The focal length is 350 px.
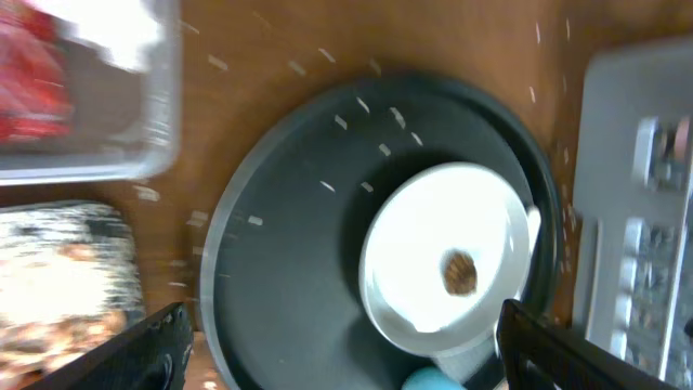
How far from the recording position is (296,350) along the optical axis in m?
0.32

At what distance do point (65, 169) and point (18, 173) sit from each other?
1.04 inches

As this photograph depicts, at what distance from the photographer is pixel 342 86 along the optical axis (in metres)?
0.30

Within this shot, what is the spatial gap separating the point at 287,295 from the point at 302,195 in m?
0.09

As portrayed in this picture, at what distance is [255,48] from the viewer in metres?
0.28

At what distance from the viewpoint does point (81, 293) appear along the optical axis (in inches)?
10.01

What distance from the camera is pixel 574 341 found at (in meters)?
0.07

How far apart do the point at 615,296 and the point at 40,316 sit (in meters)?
0.51

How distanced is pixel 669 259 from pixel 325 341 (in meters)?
0.33

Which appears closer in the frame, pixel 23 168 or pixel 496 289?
pixel 23 168

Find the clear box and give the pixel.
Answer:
[146, 163]

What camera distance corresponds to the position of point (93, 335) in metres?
0.26

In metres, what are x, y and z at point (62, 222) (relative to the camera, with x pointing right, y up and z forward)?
(-0.203, -0.019, 0.247)

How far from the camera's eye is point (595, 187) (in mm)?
378

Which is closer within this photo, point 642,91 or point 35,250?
point 35,250

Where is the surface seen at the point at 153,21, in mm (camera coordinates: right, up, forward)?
(-132, 118, 237)

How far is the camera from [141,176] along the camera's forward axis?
0.26m

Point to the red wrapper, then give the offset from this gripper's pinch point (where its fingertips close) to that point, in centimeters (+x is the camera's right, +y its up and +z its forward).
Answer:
(31, 92), offset (-20.5, 10.1, 13.2)

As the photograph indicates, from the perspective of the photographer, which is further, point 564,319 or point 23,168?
point 564,319
